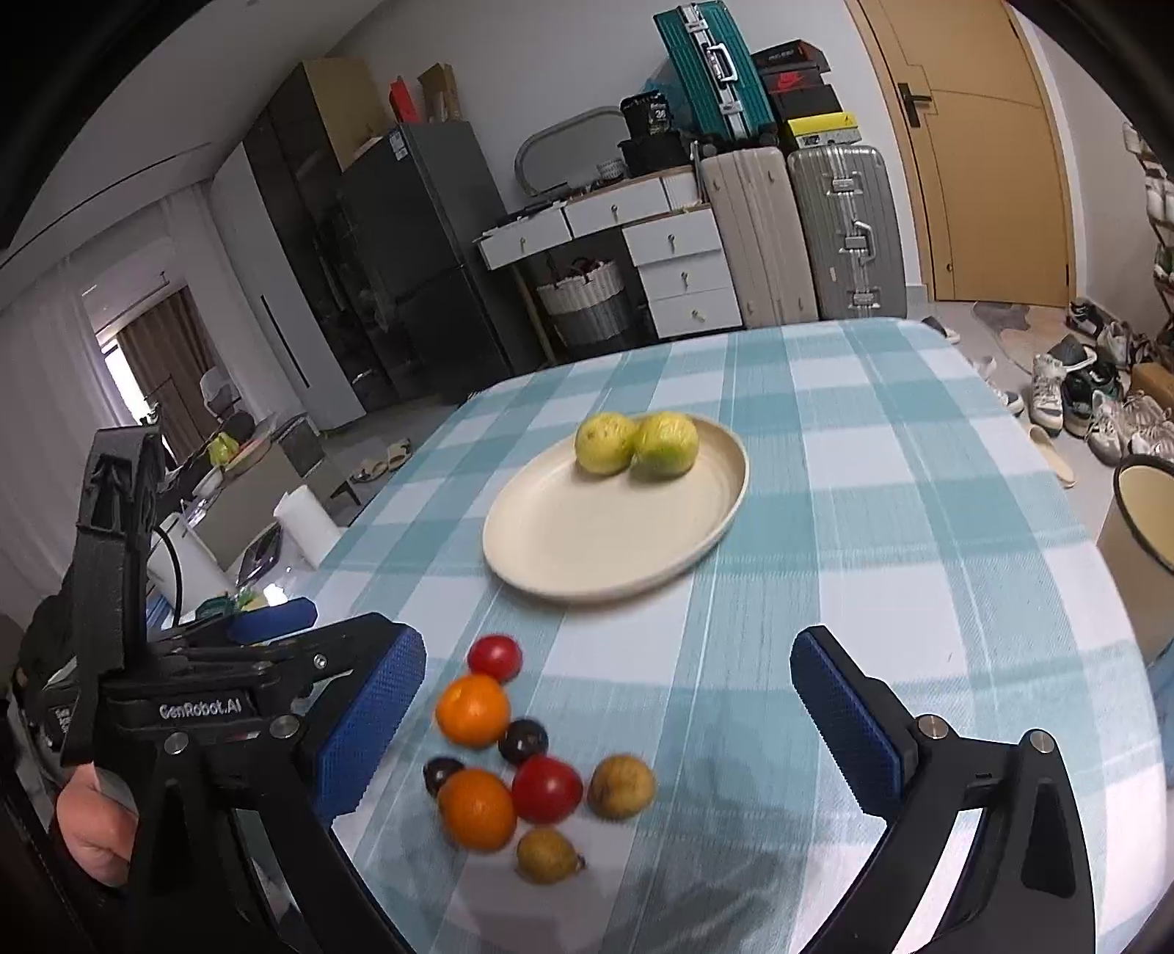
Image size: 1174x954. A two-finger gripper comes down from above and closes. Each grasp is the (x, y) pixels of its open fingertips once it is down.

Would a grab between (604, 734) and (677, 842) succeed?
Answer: Yes

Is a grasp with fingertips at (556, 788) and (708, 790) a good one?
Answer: No

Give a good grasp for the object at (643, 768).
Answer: [[611, 745], [646, 842]]

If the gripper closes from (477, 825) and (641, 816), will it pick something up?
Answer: No

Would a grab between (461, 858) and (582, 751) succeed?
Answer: Yes

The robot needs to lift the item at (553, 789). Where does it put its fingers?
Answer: [[489, 882], [558, 743]]

